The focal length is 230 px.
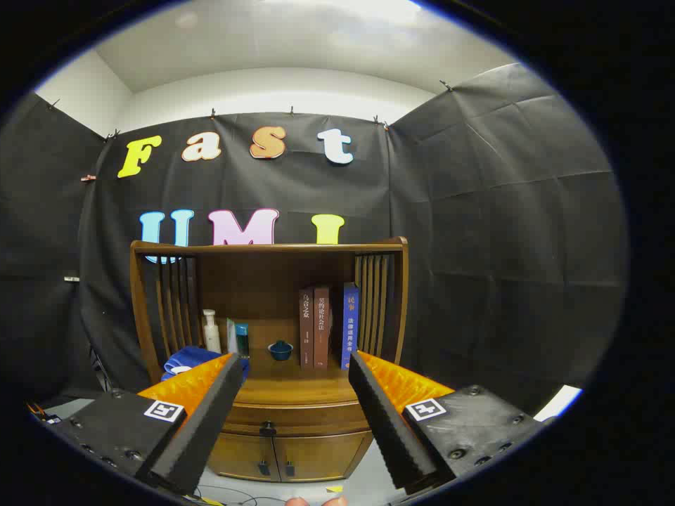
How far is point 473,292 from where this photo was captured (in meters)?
0.784

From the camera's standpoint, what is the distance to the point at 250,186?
1061 mm

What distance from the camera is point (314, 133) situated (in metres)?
1.195

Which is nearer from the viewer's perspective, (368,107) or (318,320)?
(318,320)

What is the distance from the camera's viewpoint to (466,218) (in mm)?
853

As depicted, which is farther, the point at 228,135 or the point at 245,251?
the point at 228,135

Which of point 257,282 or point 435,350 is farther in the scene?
point 435,350

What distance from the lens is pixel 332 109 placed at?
50.48 inches

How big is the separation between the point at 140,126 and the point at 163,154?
498mm

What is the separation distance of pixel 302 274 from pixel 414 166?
3.065ft

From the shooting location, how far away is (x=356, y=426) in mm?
397

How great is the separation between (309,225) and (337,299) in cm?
57.7

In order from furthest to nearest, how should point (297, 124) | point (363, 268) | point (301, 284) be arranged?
1. point (297, 124)
2. point (301, 284)
3. point (363, 268)

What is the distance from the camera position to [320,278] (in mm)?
743

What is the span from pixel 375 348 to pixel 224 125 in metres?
1.471

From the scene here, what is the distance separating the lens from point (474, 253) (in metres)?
0.806

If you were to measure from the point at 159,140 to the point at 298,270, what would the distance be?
4.237 feet

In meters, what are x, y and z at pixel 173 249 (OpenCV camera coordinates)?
(-0.307, -0.012, 0.356)

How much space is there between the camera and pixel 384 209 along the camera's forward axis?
1.262 meters

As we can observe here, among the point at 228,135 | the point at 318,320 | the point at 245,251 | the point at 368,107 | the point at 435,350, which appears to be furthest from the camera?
the point at 368,107

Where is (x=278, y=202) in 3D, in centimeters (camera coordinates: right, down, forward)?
(-28.9, -29.1, 109.7)

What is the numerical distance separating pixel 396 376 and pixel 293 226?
1.062 metres

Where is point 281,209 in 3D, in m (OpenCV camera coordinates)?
(-0.271, -0.249, 1.101)
